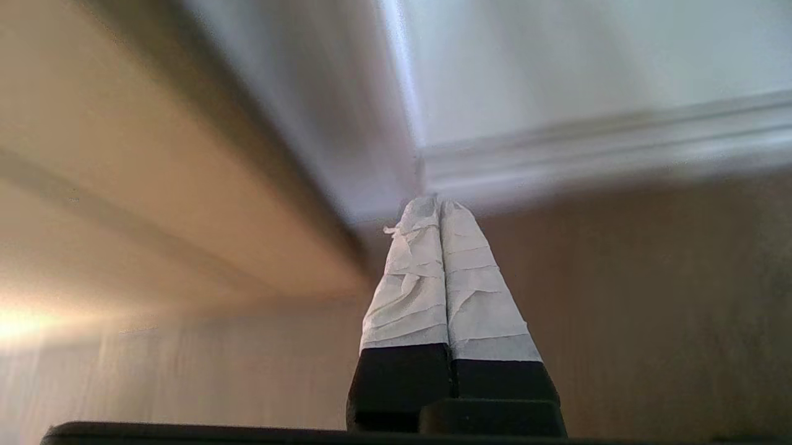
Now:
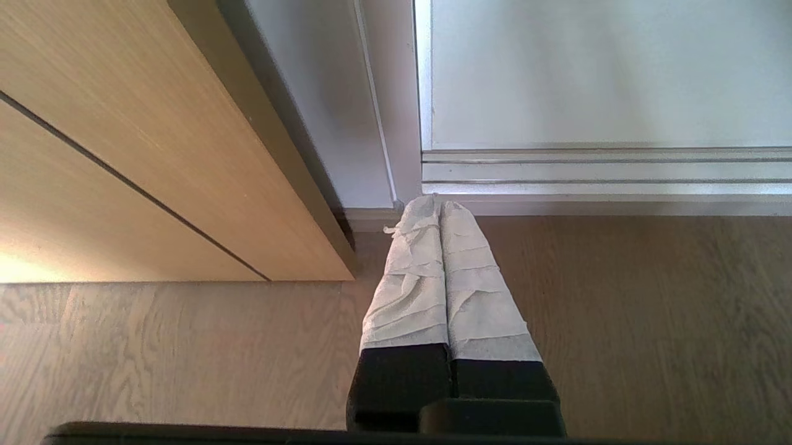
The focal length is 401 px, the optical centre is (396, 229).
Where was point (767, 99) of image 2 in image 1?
[762, 46]
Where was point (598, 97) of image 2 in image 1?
[586, 70]
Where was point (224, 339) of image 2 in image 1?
[250, 359]
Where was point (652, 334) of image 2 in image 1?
[674, 300]
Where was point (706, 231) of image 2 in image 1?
[717, 189]
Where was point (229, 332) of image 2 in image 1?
[254, 352]
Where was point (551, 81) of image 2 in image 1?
[537, 62]
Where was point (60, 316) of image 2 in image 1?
[94, 357]
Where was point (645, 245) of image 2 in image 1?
[655, 212]
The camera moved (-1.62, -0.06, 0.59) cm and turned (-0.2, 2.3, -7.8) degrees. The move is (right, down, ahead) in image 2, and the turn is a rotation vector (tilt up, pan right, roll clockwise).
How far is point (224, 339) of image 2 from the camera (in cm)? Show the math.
In image 1: (250, 359)
Lens distortion: small
Corrected for the turn = (250, 359) rotated by (0.2, -2.3, 7.8) degrees = (215, 337)
Parallax in x = 215 - 224 = -9 px, too small to triangulate
Depth by eye: about 63.6 cm
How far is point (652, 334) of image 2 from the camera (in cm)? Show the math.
In image 1: (674, 300)
Lens distortion: small
Corrected for the turn = (674, 300) rotated by (0.2, -2.3, 7.8) degrees = (639, 332)
Parallax in x = 639 - 652 = -13 px
Pixels from centre = 639 - 396 = 243 px
Depth = (focal length * move right - pixels from centre * move ahead) / parallax = (401 * (-1.62) - 243 * 0.59) / (-13) = (-649.62 - 143.37) / (-13) = -792.99 / (-13) = 61.0 cm
